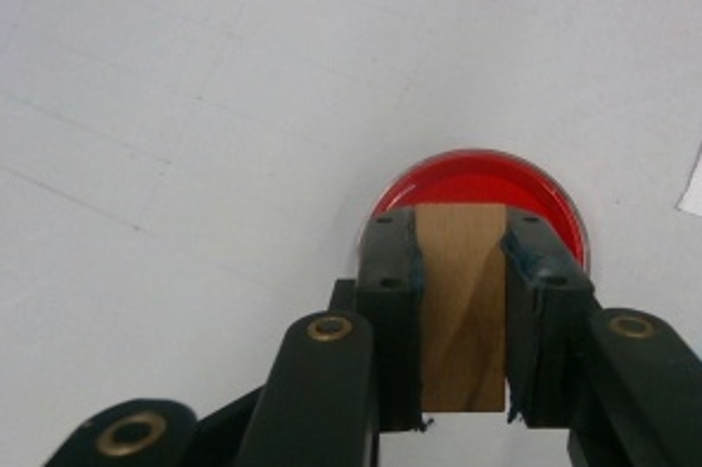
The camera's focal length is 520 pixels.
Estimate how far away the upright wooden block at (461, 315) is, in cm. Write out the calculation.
True size: about 3.9 cm
Opposite edges: (461, 205), (461, 411)
Size in the image = 411 - 205 = 206 px
Depth = focal length * true size / size in the image = 520 * 3.9 / 206 = 9.8 cm
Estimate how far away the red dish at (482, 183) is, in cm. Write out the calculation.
True size: about 6.2 cm
Opposite edges: (401, 175), (578, 219)
Size in the image = sqrt((578 - 401)^2 + (219 - 175)^2) = 182 px
Depth = focal length * true size / size in the image = 520 * 6.2 / 182 = 17.7 cm
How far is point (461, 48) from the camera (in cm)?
20.0
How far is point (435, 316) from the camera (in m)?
0.095
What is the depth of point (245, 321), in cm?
20.0
